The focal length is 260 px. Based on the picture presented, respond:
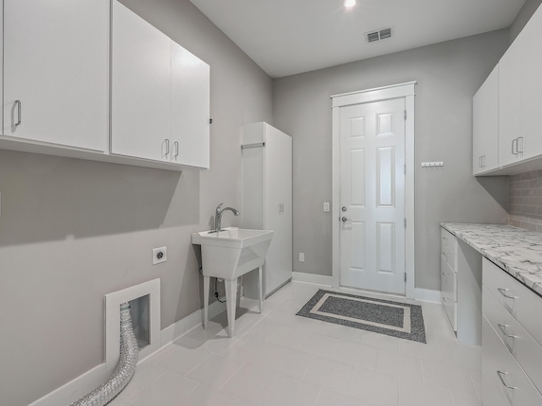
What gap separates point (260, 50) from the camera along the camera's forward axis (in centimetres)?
308

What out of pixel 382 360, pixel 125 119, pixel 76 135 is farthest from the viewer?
pixel 382 360

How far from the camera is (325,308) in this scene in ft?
8.96

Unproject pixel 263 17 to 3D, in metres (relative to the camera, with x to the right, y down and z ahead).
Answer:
(-0.06, -1.81, 2.50)

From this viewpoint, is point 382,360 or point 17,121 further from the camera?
point 382,360

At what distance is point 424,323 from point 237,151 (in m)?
2.60

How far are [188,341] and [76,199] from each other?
4.60 feet

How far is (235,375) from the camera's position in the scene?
5.67ft

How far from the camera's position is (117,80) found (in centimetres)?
148

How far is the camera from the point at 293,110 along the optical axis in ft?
12.0

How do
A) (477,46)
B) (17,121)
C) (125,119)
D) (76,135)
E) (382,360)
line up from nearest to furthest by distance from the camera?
(17,121) → (76,135) → (125,119) → (382,360) → (477,46)

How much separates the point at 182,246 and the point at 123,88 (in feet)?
4.25

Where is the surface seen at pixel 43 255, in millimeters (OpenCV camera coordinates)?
(-1218, 285, 1435)

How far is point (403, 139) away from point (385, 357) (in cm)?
231

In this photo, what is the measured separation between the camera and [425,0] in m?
2.19

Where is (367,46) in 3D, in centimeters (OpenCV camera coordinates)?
(112, -181, 291)

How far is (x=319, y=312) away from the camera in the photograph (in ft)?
8.60

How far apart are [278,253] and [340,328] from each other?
120cm

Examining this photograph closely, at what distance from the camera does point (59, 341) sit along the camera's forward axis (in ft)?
4.91

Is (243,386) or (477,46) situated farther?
(477,46)

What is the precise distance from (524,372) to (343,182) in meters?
2.55

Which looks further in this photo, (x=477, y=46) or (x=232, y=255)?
(x=477, y=46)

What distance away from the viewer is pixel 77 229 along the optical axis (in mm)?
1578
